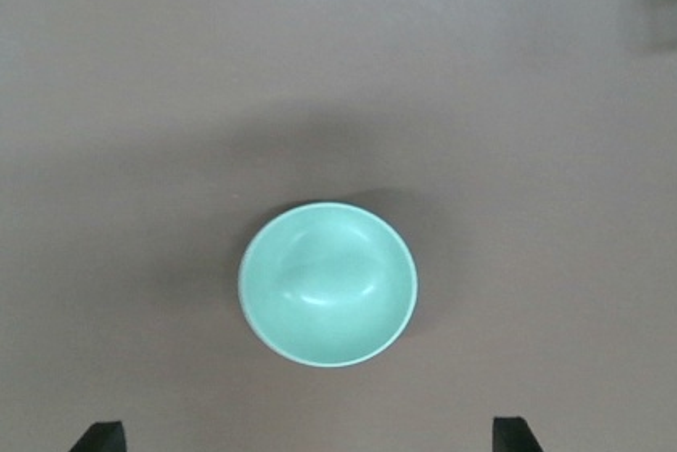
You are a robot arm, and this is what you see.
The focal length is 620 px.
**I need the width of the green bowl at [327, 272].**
0.139 meters.

